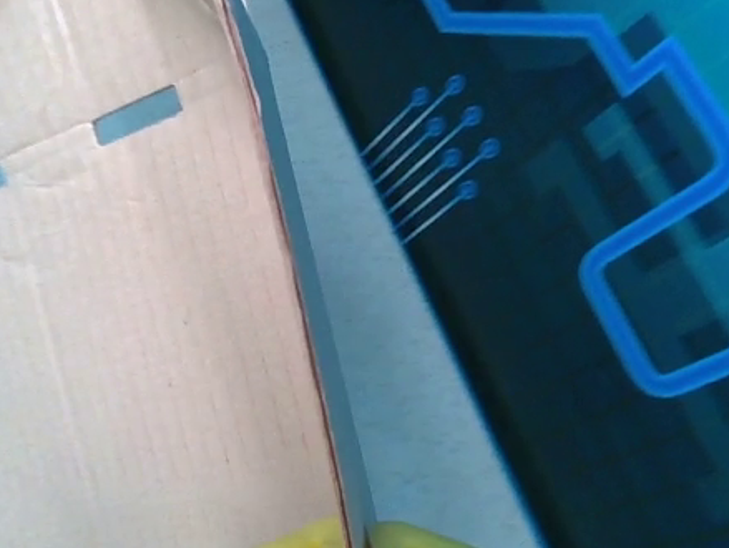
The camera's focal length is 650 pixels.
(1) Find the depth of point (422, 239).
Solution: Maybe 26.2 inches.
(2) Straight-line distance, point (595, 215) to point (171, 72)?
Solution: I get 18.5 inches.
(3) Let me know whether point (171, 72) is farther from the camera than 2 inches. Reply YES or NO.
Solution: YES
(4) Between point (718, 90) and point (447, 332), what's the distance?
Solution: approx 12.0 inches
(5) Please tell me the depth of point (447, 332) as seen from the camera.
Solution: Somewhere near 25.0 inches.
